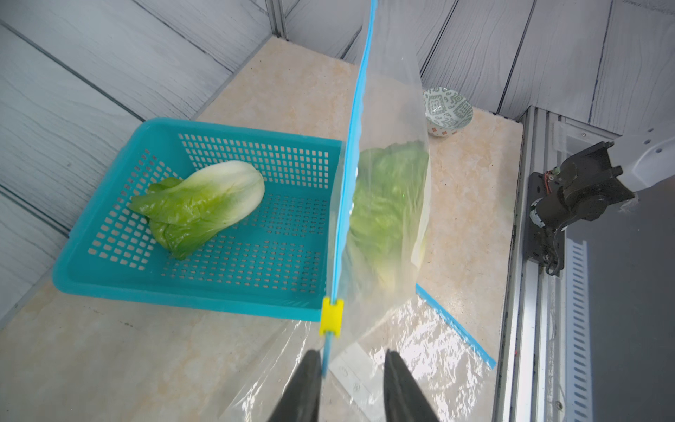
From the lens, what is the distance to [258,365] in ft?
1.10

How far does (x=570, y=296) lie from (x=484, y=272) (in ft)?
0.48

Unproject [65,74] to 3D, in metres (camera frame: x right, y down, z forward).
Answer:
(-0.389, -0.194, 0.328)

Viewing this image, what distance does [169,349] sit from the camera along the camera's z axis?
33.8 centimetres

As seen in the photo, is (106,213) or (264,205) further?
(264,205)

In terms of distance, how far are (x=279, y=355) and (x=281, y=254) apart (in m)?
0.14

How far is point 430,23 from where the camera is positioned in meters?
0.54

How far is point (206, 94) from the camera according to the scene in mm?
522

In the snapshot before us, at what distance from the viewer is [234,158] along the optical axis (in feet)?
1.30

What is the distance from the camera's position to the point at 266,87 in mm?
548

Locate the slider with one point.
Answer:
[331,316]

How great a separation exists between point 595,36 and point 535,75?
102mm

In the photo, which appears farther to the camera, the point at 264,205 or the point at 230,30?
the point at 230,30

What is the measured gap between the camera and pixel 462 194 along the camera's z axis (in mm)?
478

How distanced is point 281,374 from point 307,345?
4.9 centimetres

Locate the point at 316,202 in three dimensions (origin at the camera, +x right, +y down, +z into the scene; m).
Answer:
(-0.054, -0.035, 0.436)

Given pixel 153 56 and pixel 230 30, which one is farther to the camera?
pixel 230 30

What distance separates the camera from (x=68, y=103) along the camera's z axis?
0.34 m
